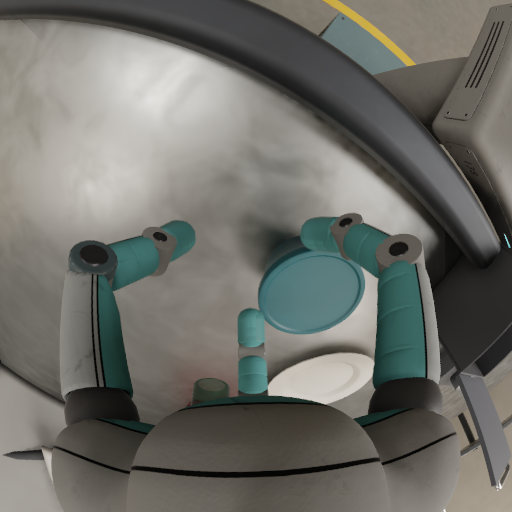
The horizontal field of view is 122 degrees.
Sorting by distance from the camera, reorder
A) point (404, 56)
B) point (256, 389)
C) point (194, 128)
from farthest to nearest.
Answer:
point (404, 56), point (194, 128), point (256, 389)

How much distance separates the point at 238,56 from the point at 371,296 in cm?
29.8

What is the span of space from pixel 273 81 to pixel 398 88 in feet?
1.233

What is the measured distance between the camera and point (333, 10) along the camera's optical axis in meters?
0.615

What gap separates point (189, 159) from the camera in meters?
0.195

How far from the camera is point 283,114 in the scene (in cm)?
17.8

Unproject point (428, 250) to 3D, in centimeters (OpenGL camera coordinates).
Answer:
(22.2, 0.7, -25.5)

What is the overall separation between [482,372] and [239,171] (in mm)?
492

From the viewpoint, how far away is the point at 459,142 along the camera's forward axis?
0.534 feet

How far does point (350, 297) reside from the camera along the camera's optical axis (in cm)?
22.2

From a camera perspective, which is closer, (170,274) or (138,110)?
(138,110)

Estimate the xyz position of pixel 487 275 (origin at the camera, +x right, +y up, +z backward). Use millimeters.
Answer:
(305, -26, -213)

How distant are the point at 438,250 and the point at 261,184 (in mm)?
248

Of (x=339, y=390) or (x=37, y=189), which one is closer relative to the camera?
(x=37, y=189)

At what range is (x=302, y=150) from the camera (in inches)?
7.68

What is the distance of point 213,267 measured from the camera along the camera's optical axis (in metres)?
0.255

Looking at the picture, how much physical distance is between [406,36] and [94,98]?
1.345 metres

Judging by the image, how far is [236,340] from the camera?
319 mm

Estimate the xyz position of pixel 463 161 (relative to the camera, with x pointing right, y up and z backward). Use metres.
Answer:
(0.235, 0.107, -0.187)

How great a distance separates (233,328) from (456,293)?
12.46 inches

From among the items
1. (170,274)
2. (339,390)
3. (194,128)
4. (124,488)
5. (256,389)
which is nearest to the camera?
(124,488)

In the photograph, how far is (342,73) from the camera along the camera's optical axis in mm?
120

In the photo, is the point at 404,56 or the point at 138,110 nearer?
the point at 138,110
